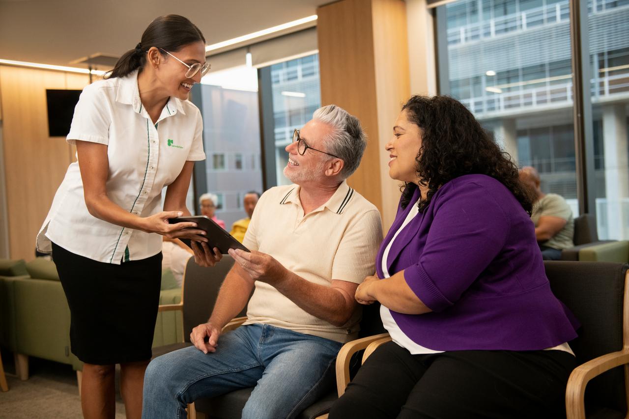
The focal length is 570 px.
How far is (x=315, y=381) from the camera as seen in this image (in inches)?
69.1

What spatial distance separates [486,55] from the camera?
5871 mm

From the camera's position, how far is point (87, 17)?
237 inches

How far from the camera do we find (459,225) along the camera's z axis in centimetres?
147

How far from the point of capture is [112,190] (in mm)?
2002

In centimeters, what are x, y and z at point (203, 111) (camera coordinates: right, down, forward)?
(-165, -145, 848)

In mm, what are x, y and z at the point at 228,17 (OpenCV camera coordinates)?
(-955, -2123, 6340)

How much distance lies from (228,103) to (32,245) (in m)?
3.48

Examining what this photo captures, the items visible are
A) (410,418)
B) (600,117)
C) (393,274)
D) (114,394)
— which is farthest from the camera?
(600,117)

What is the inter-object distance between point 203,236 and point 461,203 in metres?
0.78

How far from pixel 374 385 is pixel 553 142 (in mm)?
4603

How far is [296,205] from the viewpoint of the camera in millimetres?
2094

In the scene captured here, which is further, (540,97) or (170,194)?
(540,97)

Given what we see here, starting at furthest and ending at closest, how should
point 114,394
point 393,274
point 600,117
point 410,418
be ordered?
point 600,117 > point 114,394 > point 393,274 > point 410,418

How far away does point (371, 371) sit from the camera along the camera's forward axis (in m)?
1.60

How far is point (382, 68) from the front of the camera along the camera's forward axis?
5773 mm

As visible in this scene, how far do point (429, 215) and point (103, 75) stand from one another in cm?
127

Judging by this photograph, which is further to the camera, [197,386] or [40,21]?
[40,21]

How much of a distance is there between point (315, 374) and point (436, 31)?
16.8 feet

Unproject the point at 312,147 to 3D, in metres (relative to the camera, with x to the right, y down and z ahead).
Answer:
(-0.01, -0.22, 2.07)

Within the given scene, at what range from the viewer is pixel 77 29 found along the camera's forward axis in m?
6.43

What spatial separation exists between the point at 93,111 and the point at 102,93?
0.24 feet
